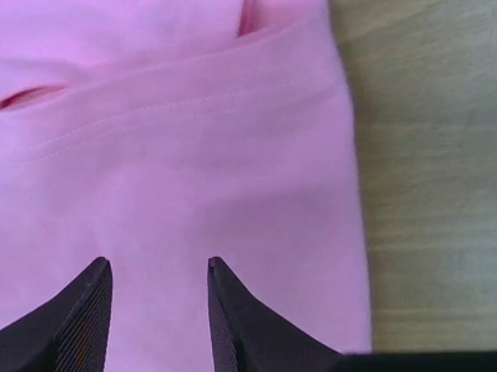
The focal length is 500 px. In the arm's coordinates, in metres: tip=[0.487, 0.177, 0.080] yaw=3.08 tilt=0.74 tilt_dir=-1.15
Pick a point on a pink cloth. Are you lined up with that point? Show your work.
Pink cloth: pixel (189, 141)
Where the gripper would land if lowered vertically: (210, 225)
Offset right in the image: about -0.006 m
Offset up in the image: about 0.033 m
Image right, in the arm's axes = (cos(yaw), sin(yaw)) = (cos(3.08), sin(3.08)) = (-0.998, 0.062)
Image up, in the arm's axes = (-sin(yaw), cos(yaw)) = (-0.062, -0.998)
Move = offset right * image right + offset up * image up = -0.006 * (-0.998, 0.062) + 0.033 * (-0.062, -0.998) = (0.004, -0.033) m
New position = tip + move = (0.487, 0.177) + (0.004, -0.033) = (0.491, 0.144) m
Distance to move = sqrt(0.004^2 + (-0.033)^2) = 0.033 m
Lined up (within 0.02 m)? 0.033 >= 0.02, so no
